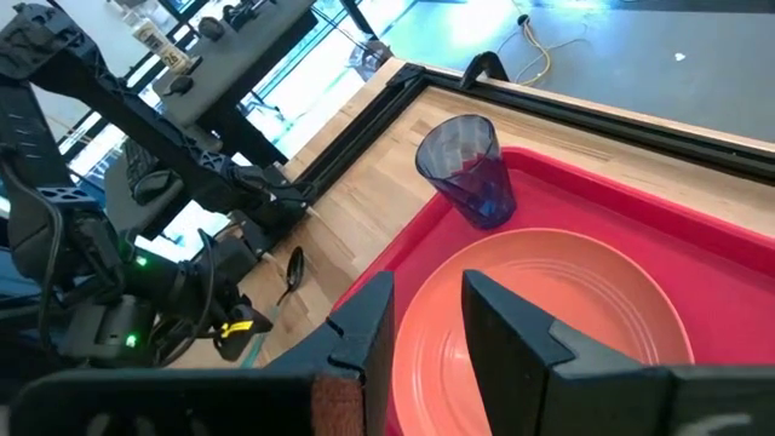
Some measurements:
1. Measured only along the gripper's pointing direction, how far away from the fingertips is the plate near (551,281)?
10.0 in
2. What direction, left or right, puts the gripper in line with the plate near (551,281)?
Right
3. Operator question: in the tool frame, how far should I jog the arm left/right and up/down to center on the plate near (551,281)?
Right 5.8 in; down 5.6 in
